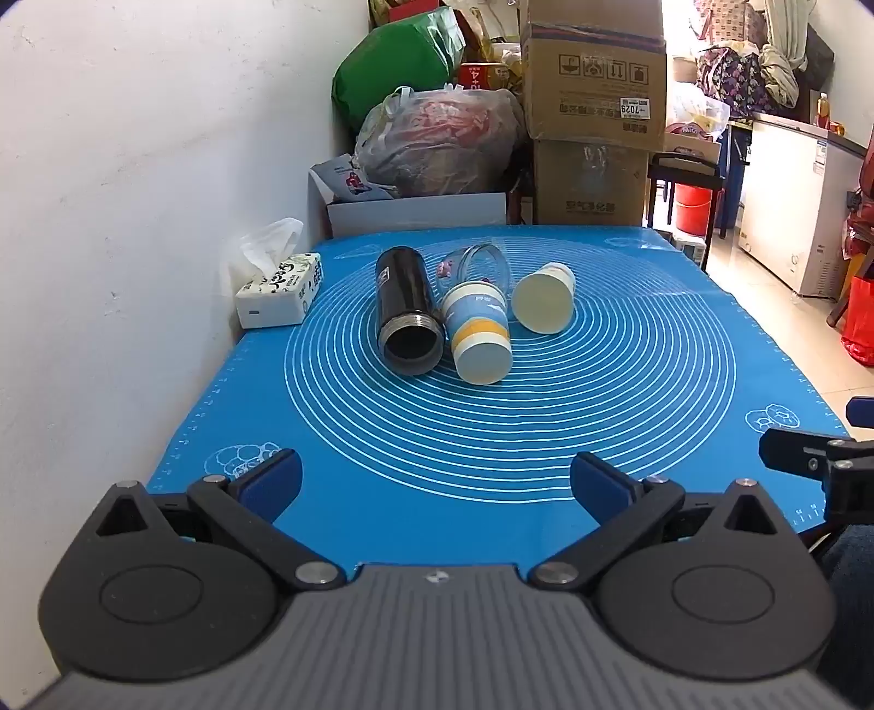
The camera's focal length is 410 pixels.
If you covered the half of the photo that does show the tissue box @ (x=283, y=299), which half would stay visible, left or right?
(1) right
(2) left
1
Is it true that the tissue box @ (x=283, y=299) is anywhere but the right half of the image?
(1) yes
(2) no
1
